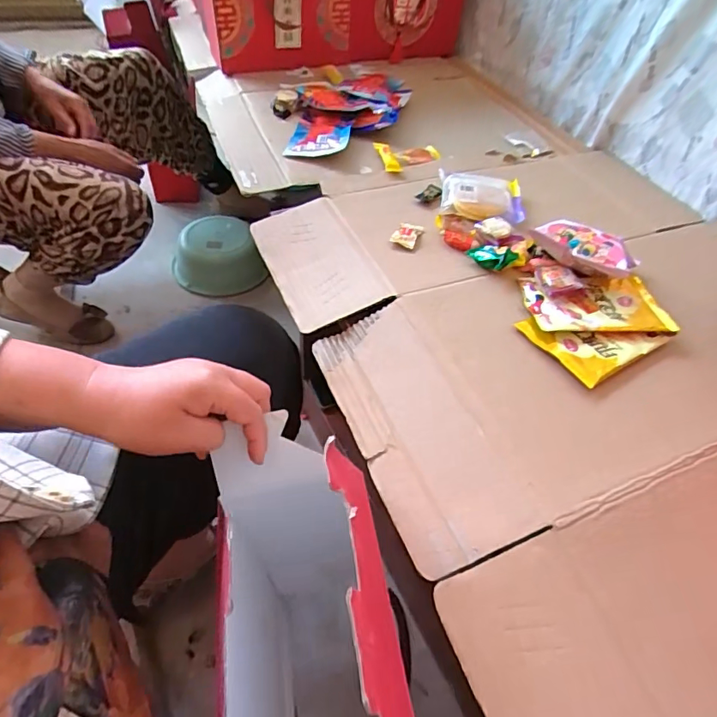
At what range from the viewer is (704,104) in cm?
68.3

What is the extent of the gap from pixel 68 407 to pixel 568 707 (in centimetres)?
39.9

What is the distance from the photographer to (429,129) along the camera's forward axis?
851mm

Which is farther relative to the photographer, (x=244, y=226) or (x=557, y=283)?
(x=244, y=226)

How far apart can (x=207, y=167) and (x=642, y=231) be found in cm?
101.3

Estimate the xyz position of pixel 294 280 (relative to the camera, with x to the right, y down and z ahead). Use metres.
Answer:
(-0.080, -0.097, 0.603)

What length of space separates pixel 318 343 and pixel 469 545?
260mm

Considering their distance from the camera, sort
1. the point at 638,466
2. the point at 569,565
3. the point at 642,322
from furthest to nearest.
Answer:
the point at 642,322
the point at 638,466
the point at 569,565

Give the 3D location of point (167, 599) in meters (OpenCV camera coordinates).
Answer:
(-0.285, 0.361, 0.720)

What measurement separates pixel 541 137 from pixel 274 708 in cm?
91.2

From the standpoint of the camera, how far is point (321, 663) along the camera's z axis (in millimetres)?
737

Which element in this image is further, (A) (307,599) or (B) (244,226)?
(B) (244,226)

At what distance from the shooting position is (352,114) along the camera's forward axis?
805 mm

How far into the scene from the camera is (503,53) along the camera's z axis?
3.323ft

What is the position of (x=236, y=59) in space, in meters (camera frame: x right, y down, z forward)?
(-0.249, -0.610, 0.981)

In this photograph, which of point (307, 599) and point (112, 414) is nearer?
point (112, 414)

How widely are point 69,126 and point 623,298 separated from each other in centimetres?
99.4

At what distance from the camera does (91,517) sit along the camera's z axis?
38.3 centimetres

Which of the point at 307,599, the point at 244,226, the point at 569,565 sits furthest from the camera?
the point at 244,226

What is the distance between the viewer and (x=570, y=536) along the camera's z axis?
0.389 metres

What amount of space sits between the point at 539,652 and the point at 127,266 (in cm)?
116.0

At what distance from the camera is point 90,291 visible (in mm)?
1142

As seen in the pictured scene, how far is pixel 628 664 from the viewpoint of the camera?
34.6 centimetres
